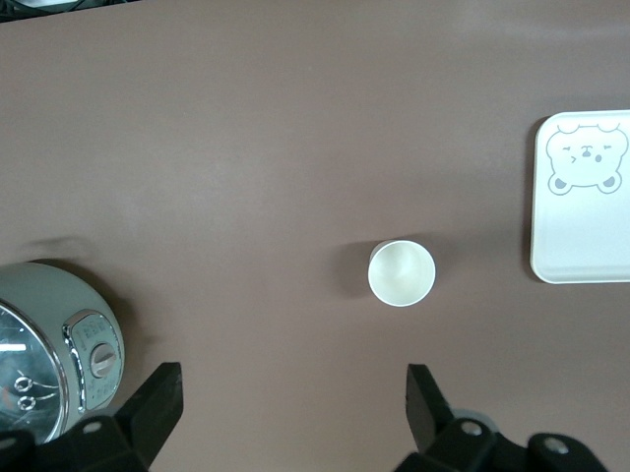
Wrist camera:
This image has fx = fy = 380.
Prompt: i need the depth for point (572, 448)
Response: 9.3 cm.

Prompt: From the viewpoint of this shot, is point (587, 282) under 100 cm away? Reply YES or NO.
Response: YES.

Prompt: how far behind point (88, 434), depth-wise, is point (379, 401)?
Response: 44.7 cm.

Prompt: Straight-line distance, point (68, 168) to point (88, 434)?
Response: 52.8 cm.

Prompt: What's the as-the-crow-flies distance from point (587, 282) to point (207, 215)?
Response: 52.5 cm.

